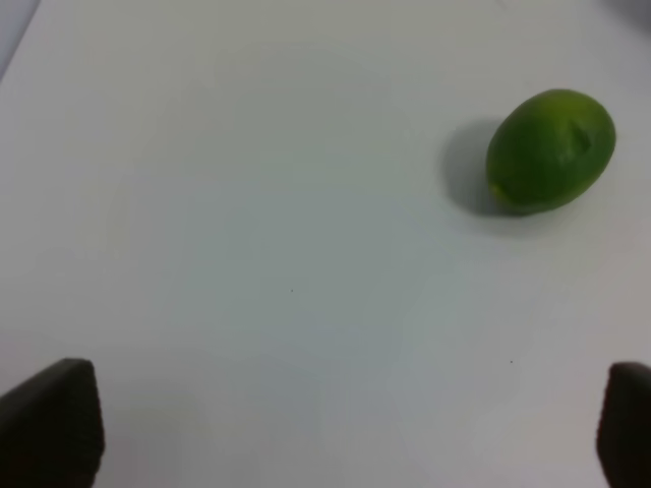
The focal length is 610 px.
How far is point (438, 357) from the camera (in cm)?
36.5
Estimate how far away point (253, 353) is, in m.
0.365
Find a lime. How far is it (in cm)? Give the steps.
Position in the image: (550, 149)
Edge pixels: (510, 114), (585, 189)
Size in the image = sqrt((585 - 510)^2 + (189 - 114)^2) = 106 px
Physical size: about 6.4 cm
Distance from the camera = focal length * physical size / size in the image = 610 * 6.4 / 106 = 36.8 cm
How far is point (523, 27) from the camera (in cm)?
48.9
